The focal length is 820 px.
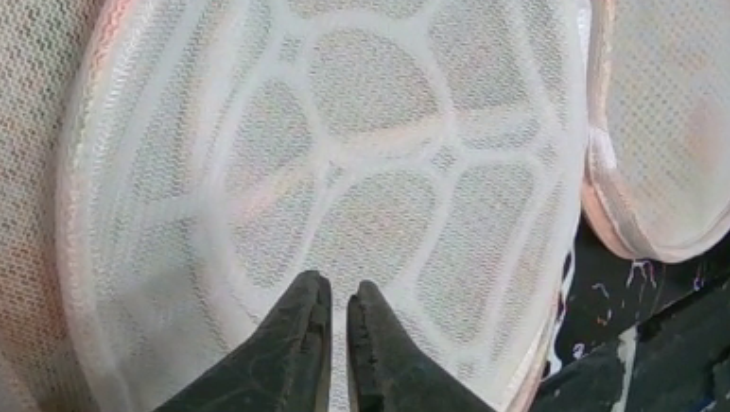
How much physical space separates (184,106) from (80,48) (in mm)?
26

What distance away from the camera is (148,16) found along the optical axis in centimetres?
12.8

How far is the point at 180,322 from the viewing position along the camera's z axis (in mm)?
161

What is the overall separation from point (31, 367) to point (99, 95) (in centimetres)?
4.6

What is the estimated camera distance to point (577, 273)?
0.923ft

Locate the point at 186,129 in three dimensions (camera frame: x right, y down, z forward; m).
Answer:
(-0.033, -0.014, 0.151)

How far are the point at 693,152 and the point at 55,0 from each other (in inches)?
9.09

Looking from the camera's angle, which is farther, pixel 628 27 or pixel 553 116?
pixel 628 27

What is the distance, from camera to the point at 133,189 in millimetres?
143

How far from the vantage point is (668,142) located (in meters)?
0.275

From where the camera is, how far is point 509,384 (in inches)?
8.40

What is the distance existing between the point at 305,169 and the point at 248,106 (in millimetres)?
23

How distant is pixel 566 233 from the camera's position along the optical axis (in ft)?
0.736

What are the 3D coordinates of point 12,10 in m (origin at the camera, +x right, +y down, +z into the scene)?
(-0.052, -0.029, 0.119)

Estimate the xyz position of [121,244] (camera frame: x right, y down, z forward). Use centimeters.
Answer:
(-4.3, 0.7, 14.3)

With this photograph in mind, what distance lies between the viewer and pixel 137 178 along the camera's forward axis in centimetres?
14.3

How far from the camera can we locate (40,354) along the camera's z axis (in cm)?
13.3

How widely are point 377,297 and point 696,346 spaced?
0.969 feet

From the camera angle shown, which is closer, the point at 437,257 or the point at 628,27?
the point at 437,257

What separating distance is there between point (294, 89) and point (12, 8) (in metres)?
0.065
